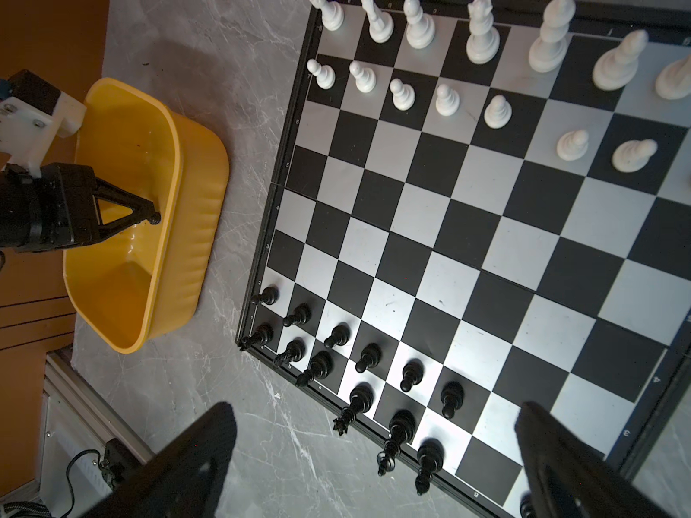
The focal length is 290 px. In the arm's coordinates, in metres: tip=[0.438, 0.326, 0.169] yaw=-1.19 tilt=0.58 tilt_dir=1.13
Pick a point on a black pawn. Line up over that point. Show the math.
Black pawn: pixel (451, 393)
Where the gripper would land: (443, 315)
Error right in the image ≈ 0.007 m
Error up in the image ≈ -0.051 m
Image right, in the arm's axes = (cos(yaw), sin(yaw)) = (cos(-1.19), sin(-1.19)) = (0.372, -0.928)
Image up, in the arm's axes = (-sin(yaw), cos(yaw)) = (0.928, 0.372)
Move = error right · image right + error up · image up = 0.007 · (0.372, -0.928) + (-0.051) · (0.928, 0.372) = (-0.045, -0.025) m
Target = tip + move = (0.438, 0.326) + (-0.045, -0.025) = (0.393, 0.301) m
Length of the move = √((-0.045)² + (-0.025)²) = 0.051 m
Lined up before moving (within 0.02 m)? 0.051 ≥ 0.02, so no
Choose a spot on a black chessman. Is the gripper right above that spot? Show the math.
Black chessman: pixel (362, 393)
Where the gripper would land: (443, 315)
Error right in the image ≈ -0.063 m
Error up in the image ≈ -0.066 m
Image right, in the arm's axes = (cos(yaw), sin(yaw)) = (cos(-1.19), sin(-1.19)) = (0.372, -0.928)
Image up, in the arm's axes = (-sin(yaw), cos(yaw)) = (0.928, 0.372)
Move = error right · image right + error up · image up = -0.063 · (0.372, -0.928) + (-0.066) · (0.928, 0.372) = (-0.085, 0.034) m
Target = tip + move = (0.438, 0.326) + (-0.085, 0.034) = (0.353, 0.360) m
Length of the move = √((-0.085)² + 0.034²) = 0.092 m
Lined up (within 0.02 m)? 0.092 ≥ 0.02, so no
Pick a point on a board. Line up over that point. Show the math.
Board: pixel (555, 277)
Where the gripper would land: (443, 315)
Error right in the image ≈ 0.070 m
Error up in the image ≈ 0.030 m
Image right, in the arm's axes = (cos(yaw), sin(yaw)) = (cos(-1.19), sin(-1.19)) = (0.372, -0.928)
Image up, in the arm's axes = (-sin(yaw), cos(yaw)) = (0.928, 0.372)
Move = error right · image right + error up · image up = 0.070 · (0.372, -0.928) + 0.030 · (0.928, 0.372) = (0.054, -0.054) m
Target = tip + move = (0.438, 0.326) + (0.054, -0.054) = (0.492, 0.272) m
Length of the move = √(0.054² + (-0.054)²) = 0.076 m
Lined up before moving (within 0.02 m)? 0.076 ≥ 0.02, so no
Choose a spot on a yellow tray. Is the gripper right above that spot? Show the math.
Yellow tray: pixel (132, 277)
Where the gripper would land: (443, 315)
Error right in the image ≈ -0.405 m
Error up in the image ≈ 0.002 m
Image right, in the arm's axes = (cos(yaw), sin(yaw)) = (cos(-1.19), sin(-1.19)) = (0.372, -0.928)
Image up, in the arm's axes = (-sin(yaw), cos(yaw)) = (0.928, 0.372)
Move = error right · image right + error up · image up = -0.405 · (0.372, -0.928) + 0.002 · (0.928, 0.372) = (-0.149, 0.377) m
Target = tip + move = (0.438, 0.326) + (-0.149, 0.377) = (0.289, 0.703) m
Length of the move = √((-0.149)² + 0.377²) = 0.405 m
Lined up (within 0.02 m)? 0.405 ≥ 0.02, so no
